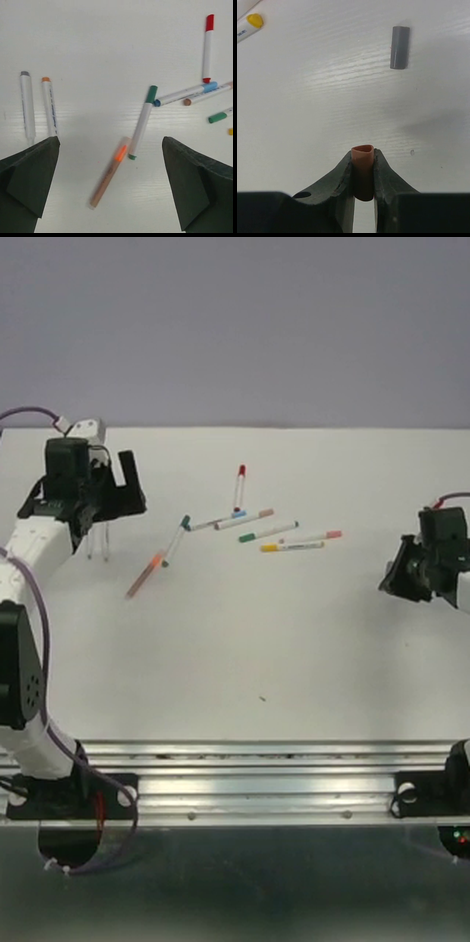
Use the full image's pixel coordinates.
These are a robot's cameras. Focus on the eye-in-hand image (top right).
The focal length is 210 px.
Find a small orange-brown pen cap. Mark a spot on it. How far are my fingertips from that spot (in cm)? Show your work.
Where the fingertips would meet: pixel (365, 154), depth ≈ 14.9 cm
Small orange-brown pen cap: pixel (362, 169), depth ≈ 11.8 cm
Ahead = object depth − fingertip depth = 11.8 − 14.9 = -3.1 cm
Right of the fingertips ≈ 0.0 cm
Down from the fingertips ≈ 0.5 cm
Straight-line distance = √(ahead² + right² + down²) = √((-3.1)² + 0.0² + 0.5²) = 3.1 cm
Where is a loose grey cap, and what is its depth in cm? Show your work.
Position in the image: (400, 47)
Edge pixels: (398, 69), (401, 26)
Span in pixels = √((401 − 398)² + (69 − 26)²) = 43 px
Actual span ≈ 3.0 cm
Depth = focal length × actual span / span in pixels = 210 × 3.0 / 43 = 14.7 cm
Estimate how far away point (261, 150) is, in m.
0.251
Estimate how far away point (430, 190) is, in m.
0.191
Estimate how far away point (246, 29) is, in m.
0.194
